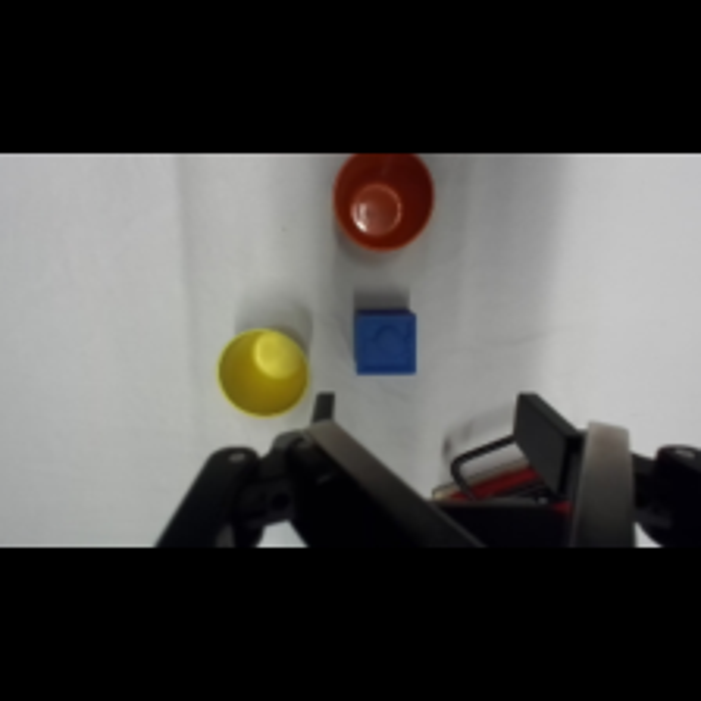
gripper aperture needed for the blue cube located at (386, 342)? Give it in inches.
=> 2.2 inches
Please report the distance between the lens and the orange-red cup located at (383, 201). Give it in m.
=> 0.371 metres
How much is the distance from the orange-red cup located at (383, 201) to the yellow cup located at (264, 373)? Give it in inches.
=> 8.4 inches
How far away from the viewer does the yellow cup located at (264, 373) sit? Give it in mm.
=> 406 millimetres
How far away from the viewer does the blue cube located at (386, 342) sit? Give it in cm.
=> 36.0 centimetres
